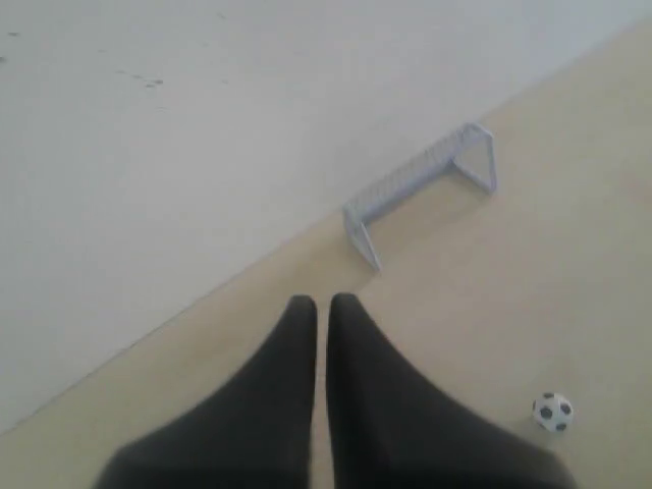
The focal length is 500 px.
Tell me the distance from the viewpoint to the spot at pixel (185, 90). 0.555 m
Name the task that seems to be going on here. Putting a toy ball into a small goal
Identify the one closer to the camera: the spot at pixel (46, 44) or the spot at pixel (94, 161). The spot at pixel (46, 44)
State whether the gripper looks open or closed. Closed, or very nearly
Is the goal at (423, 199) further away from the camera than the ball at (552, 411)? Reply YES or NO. YES
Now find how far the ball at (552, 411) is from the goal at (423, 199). 0.346 m
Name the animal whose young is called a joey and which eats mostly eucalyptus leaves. The koala
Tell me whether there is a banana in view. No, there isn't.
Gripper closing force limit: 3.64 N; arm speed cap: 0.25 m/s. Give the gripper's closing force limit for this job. The closing force limit is 3.64 N.
